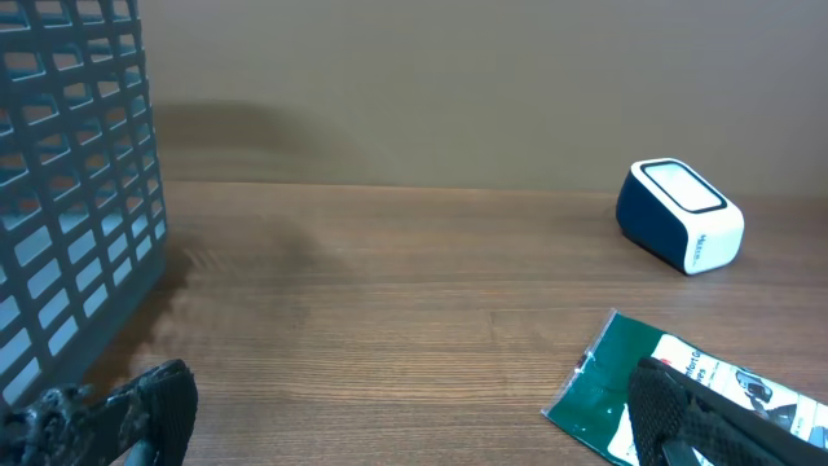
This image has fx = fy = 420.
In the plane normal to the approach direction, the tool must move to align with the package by 0.120 m to the right and 0.167 m down.
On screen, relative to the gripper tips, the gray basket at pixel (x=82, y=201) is higher.
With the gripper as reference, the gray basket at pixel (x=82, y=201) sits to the left.
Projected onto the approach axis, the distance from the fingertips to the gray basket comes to 0.184 m.
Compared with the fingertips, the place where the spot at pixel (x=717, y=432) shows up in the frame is lower.
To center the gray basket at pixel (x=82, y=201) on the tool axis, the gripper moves 0.220 m to the left and 0.029 m down.
